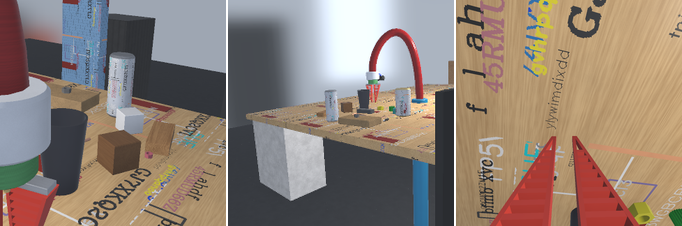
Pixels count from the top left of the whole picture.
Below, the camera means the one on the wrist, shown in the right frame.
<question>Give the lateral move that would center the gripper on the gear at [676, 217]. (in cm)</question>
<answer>18.6 to the right</answer>
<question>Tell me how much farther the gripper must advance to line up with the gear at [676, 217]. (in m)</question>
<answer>0.006</answer>
